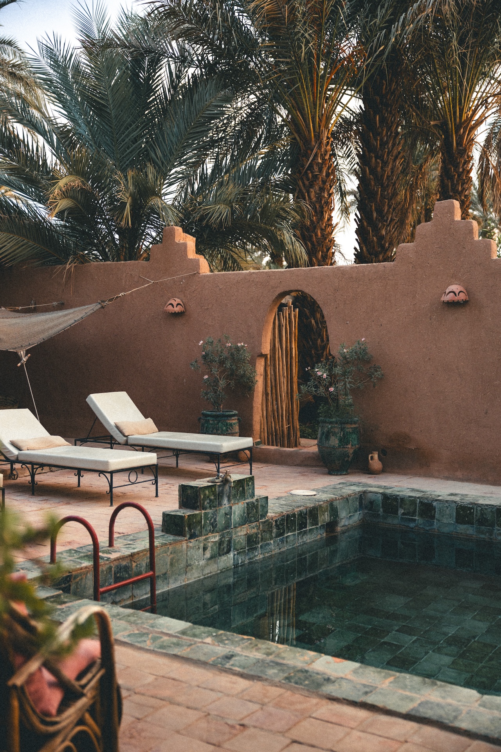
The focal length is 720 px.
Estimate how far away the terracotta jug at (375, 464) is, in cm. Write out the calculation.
Edges: (373, 451), (376, 474)
Physical size ≈ 27.9 cm
Size in pixels = √((376 - 373)² + (474 - 451)²) = 23 px
Distance = focal length · physical size / size in pixels = 720 · 27.9 / 23 = 873.4 cm
